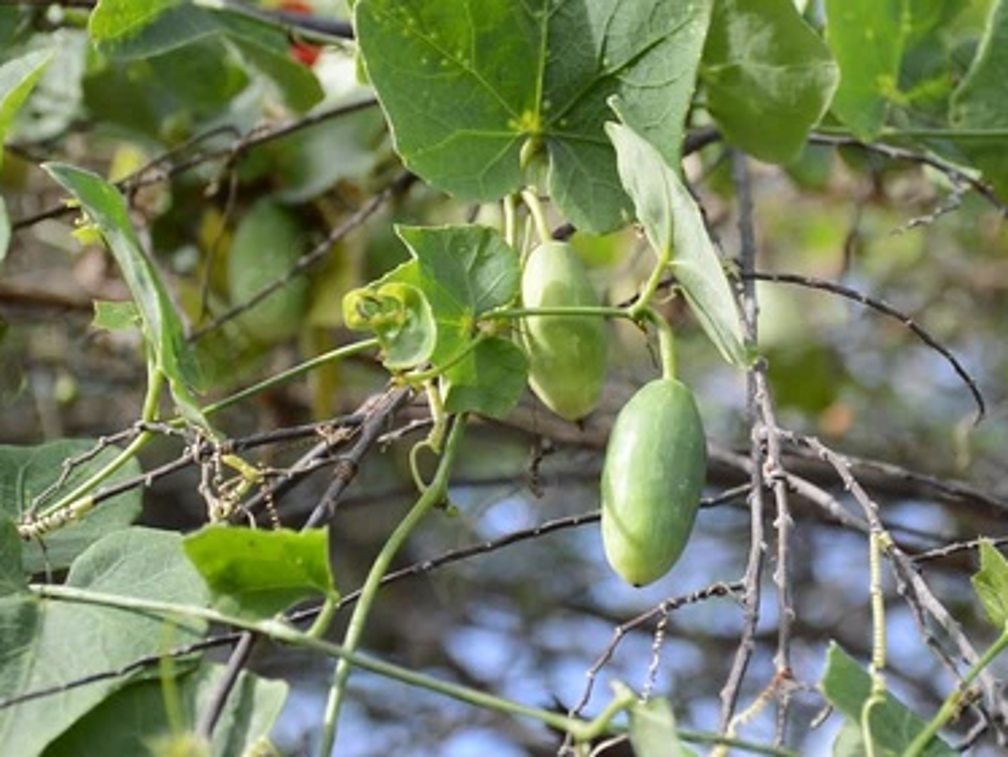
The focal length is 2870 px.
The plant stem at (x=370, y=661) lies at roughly 0.637 m from the camera.
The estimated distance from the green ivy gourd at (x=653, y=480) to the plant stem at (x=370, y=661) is 0.083 m.
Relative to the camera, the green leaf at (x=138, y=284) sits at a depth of 0.692 m.
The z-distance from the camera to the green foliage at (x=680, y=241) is 0.701 m.
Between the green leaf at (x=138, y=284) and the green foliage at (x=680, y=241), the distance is 0.131 m.
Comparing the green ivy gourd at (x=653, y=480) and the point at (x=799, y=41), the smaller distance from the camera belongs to the green ivy gourd at (x=653, y=480).
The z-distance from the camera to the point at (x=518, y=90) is 0.763 m.
